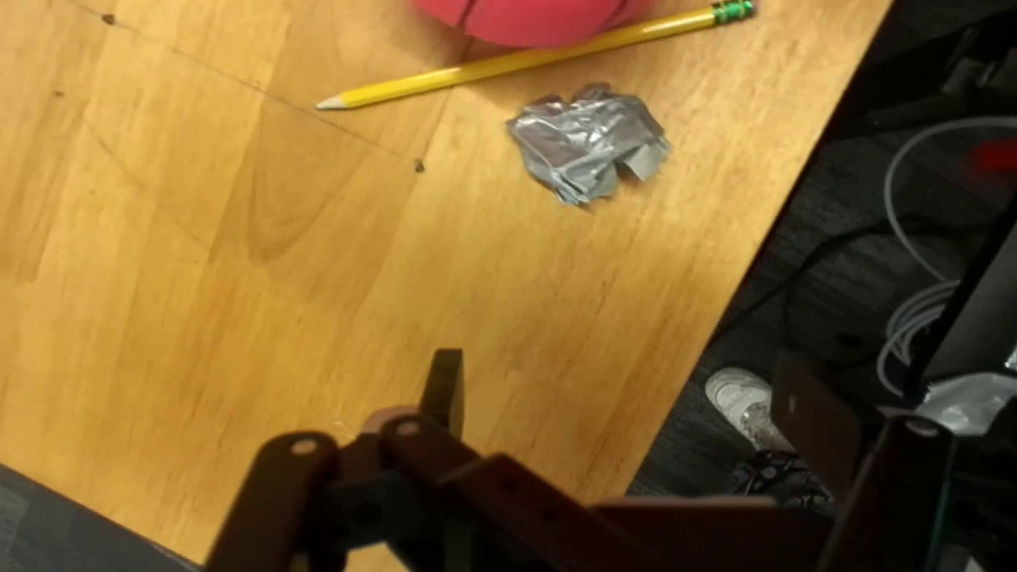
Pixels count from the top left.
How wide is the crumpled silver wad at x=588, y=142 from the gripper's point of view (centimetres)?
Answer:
Around 5.3 cm, I'd say.
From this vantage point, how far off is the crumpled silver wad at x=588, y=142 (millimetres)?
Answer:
Estimated at 224 mm.
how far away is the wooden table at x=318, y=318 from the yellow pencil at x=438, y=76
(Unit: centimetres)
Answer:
Somewhere around 12.2 cm.
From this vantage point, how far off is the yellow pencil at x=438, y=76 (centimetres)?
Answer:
Somewhere near 24.5 cm.
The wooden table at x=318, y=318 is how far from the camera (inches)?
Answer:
Around 10.7 in.
